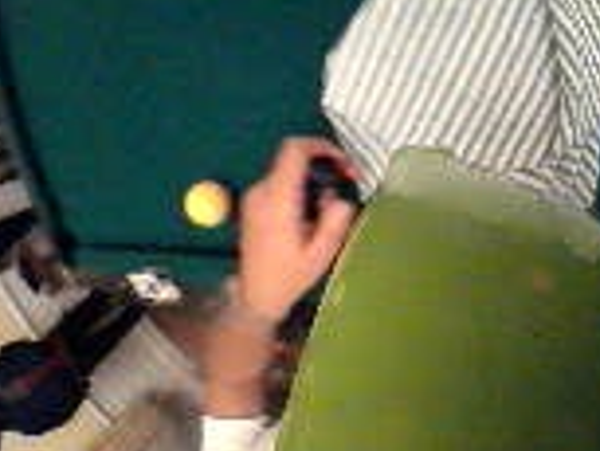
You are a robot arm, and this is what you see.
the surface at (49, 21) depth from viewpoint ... 38cm
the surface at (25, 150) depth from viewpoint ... 59cm
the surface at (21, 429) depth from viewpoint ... 103cm
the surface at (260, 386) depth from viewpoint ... 44cm
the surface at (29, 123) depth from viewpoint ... 56cm
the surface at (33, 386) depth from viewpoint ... 112cm
